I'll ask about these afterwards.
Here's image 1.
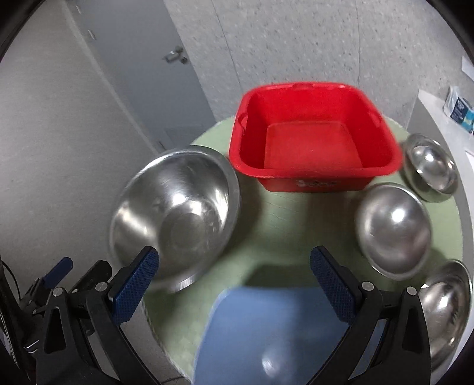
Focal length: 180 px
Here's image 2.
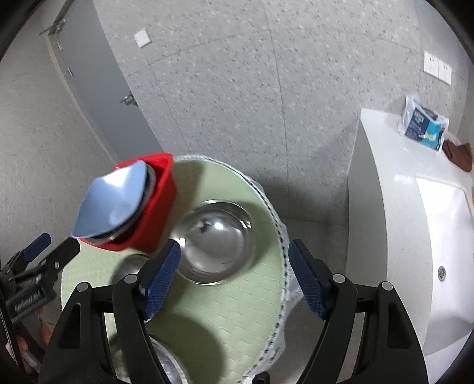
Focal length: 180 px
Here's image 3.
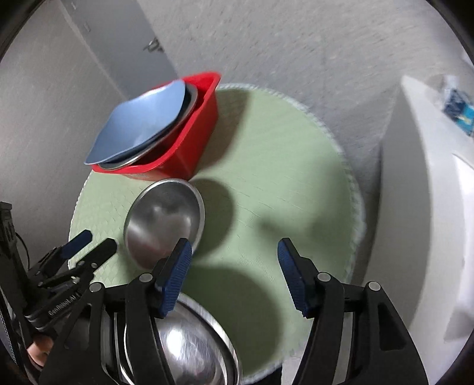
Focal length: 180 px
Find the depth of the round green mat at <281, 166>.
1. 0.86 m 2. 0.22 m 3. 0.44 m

2

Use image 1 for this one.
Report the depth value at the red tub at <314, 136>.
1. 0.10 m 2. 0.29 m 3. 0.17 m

2

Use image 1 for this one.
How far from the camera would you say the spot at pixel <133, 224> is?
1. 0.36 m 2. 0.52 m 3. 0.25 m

3

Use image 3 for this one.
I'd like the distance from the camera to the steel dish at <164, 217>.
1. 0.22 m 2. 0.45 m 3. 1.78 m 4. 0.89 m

1

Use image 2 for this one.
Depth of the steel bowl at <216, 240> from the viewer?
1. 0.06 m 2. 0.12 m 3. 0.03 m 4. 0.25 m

4

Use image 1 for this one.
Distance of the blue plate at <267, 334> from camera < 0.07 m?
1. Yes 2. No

2

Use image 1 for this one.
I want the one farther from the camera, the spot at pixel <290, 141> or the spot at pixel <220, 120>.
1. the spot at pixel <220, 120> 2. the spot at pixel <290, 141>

1

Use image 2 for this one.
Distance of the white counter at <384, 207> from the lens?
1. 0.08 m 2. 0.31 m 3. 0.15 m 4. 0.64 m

2

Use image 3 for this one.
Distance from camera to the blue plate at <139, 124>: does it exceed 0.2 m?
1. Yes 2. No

1

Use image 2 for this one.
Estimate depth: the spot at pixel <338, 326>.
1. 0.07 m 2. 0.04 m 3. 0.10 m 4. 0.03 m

2

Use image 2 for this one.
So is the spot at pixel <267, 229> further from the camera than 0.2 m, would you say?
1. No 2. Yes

2

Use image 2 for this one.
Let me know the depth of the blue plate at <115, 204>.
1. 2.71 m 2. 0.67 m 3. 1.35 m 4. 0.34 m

4

